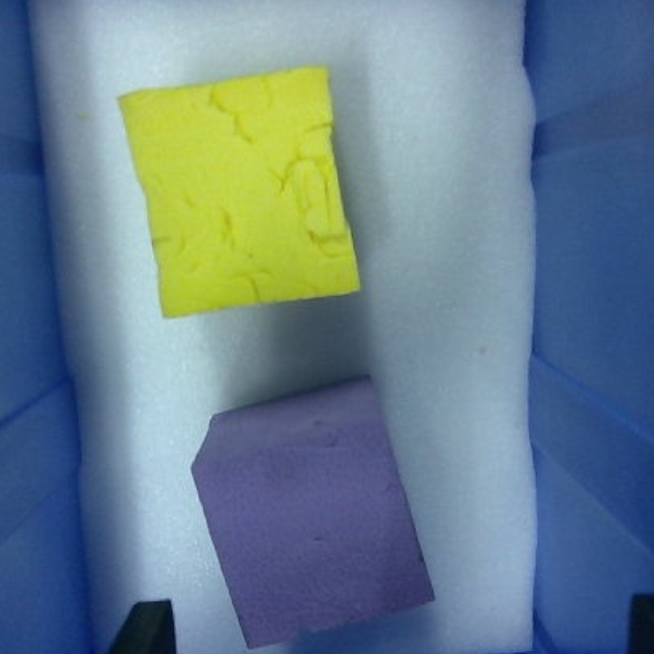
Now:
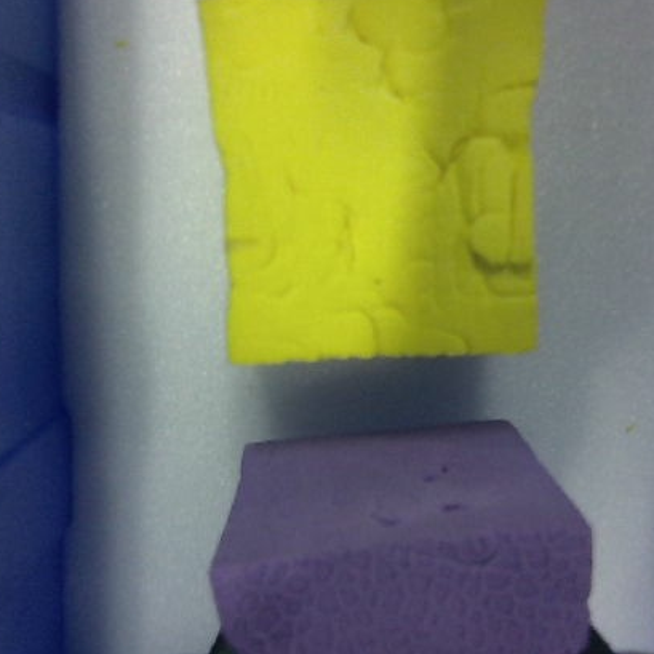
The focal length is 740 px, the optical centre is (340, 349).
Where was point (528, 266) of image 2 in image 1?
[344, 236]
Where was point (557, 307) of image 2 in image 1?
[414, 268]
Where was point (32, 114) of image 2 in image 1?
[26, 171]
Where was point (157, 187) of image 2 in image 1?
[118, 212]
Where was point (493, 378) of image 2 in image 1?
[375, 324]
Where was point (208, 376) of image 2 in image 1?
[169, 343]
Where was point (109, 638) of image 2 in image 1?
[118, 548]
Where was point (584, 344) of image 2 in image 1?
[438, 292]
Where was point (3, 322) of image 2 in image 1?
[20, 313]
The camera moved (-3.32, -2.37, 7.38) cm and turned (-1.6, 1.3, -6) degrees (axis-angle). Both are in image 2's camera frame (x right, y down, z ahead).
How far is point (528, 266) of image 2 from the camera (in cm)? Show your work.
Match in image 1: (344, 236)
Lens distortion: small
With the camera's turn undone = (344, 236) rotated by (1.6, -1.3, 6) degrees = (340, 215)
Parallax in x = 340 - 528 = -188 px
Pixels from centre = 340 - 340 = 0 px
Depth = (focal length × move right - pixels from centre × move ahead) / parallax = (740 × (-3.32) - 0 × 7.38) / (-188) = (-2456.8 - 0) / (-188) = -2456.8 / (-188) = 13.1 cm
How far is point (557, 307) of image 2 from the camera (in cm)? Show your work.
Match in image 1: (414, 268)
Lens distortion: small
With the camera's turn undone = (414, 268) rotated by (1.6, -1.3, 6) degrees = (406, 255)
Parallax in x = 406 - 557 = -151 px
Pixels from centre = 406 - 340 = 66 px
Depth = (focal length × move right - pixels from centre × move ahead) / parallax = (740 × (-3.32) - 66 × 7.38) / (-151) = (-2456.8 - 487.08) / (-151) = -2943.88 / (-151) = 19.5 cm
